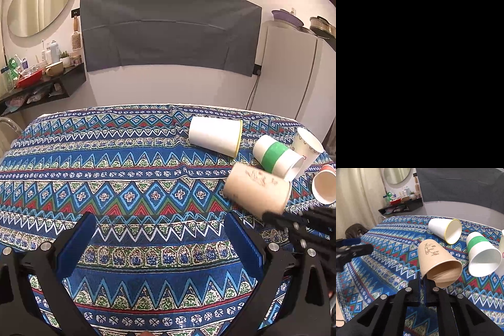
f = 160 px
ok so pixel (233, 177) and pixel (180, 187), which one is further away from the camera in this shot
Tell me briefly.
Farther: pixel (180, 187)
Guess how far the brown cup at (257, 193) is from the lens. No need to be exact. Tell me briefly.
About 17 cm.
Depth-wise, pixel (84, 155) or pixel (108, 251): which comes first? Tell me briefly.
Pixel (108, 251) is closer to the camera.
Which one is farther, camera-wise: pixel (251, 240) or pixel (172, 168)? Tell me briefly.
Pixel (172, 168) is further.
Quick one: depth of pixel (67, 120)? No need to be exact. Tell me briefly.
Close to 34 cm.
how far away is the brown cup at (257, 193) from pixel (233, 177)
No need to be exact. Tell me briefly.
They're about 4 cm apart.
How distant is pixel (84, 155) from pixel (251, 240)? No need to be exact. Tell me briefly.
Looks like 29 cm.
